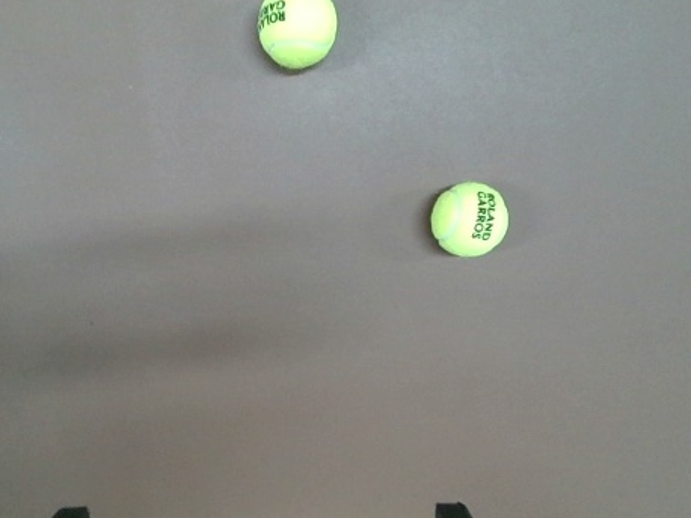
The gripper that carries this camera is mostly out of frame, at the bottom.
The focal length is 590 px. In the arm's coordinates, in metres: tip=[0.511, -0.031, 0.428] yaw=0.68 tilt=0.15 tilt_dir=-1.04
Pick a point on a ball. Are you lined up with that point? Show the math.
Ball: at (296, 15)
Where the gripper would land: (296, 248)
Error right in the image ≈ 0.005 m
Error up in the image ≈ 0.202 m
Image right, in the arm's axes = (cos(yaw), sin(yaw)) = (cos(0.68), sin(0.68)) = (0.778, 0.629)
Image up, in the arm's axes = (-sin(yaw), cos(yaw)) = (-0.629, 0.778)
Move = error right × image right + error up × image up = 0.005 × (0.778, 0.629) + 0.202 × (-0.629, 0.778) = (-0.123, 0.160) m
Target = tip + move = (0.511, -0.031) + (-0.123, 0.160) = (0.388, 0.129) m
Length of the move = √((-0.123)² + 0.160²) = 0.202 m
Lined up (within 0.02 m)? 0.202 ≥ 0.02, so no
